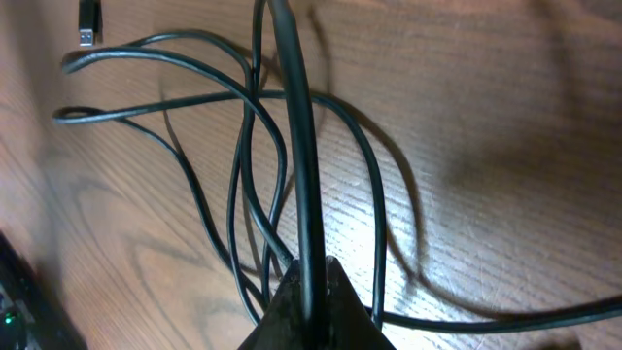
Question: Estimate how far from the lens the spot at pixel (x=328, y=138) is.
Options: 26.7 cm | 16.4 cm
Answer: 16.4 cm

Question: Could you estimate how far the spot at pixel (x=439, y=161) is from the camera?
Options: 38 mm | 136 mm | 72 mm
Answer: 136 mm

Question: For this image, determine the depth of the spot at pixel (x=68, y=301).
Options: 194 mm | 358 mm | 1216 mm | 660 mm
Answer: 358 mm

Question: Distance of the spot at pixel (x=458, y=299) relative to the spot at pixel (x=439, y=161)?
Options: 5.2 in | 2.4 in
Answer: 2.4 in

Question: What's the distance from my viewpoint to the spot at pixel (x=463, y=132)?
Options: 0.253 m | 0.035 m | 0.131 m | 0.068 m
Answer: 0.131 m

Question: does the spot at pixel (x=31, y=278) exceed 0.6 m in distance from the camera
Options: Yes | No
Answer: No

